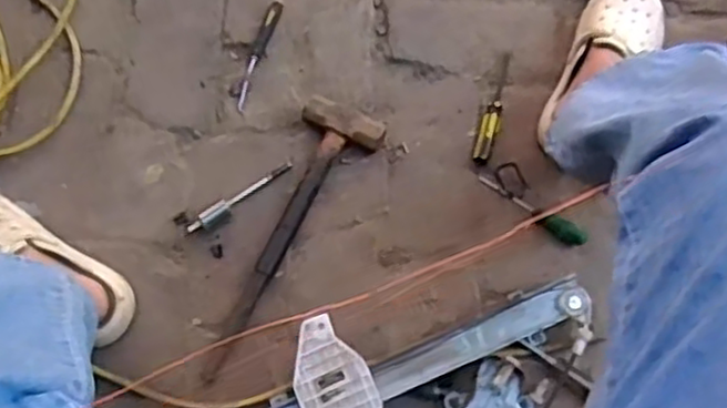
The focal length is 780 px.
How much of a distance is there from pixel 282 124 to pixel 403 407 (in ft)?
1.248

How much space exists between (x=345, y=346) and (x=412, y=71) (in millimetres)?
373

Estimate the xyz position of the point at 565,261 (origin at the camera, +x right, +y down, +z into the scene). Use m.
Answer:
(0.249, 0.070, 0.959)

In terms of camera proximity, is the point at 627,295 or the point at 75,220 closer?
the point at 627,295

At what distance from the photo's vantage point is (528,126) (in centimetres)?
100.4

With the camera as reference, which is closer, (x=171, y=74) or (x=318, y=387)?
(x=318, y=387)

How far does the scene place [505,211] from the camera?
38.05 inches

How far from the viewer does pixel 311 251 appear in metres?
0.949

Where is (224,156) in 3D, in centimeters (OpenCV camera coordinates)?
(-17.4, -5.9, 97.4)

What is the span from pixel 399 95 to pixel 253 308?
330 mm

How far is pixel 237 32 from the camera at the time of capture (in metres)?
1.019

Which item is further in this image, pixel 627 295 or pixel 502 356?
pixel 502 356

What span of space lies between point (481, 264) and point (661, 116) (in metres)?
0.380

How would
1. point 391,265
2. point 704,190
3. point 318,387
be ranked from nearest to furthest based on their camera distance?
1. point 704,190
2. point 318,387
3. point 391,265

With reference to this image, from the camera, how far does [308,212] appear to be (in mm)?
951

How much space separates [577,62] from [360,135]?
282mm

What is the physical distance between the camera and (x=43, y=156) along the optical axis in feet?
3.175

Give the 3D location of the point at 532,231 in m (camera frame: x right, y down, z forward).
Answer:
(0.208, 0.033, 0.957)

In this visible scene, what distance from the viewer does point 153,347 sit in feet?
2.987

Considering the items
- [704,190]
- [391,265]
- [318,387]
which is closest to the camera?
[704,190]

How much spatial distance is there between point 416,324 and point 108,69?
1.658 feet

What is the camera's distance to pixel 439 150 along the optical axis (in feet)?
3.245

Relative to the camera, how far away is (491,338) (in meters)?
0.897
